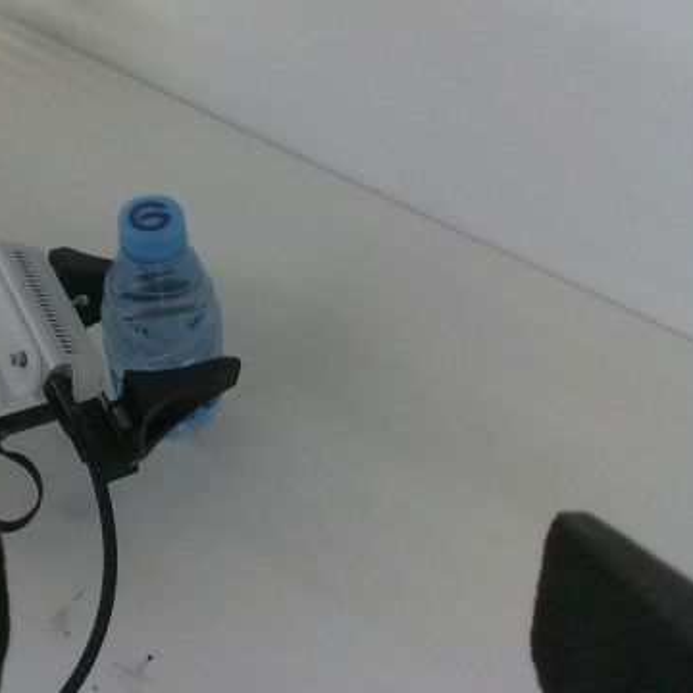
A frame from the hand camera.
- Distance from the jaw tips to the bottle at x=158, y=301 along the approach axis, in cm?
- ~30.0 cm
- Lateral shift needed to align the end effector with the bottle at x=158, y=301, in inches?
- left 1.6 in
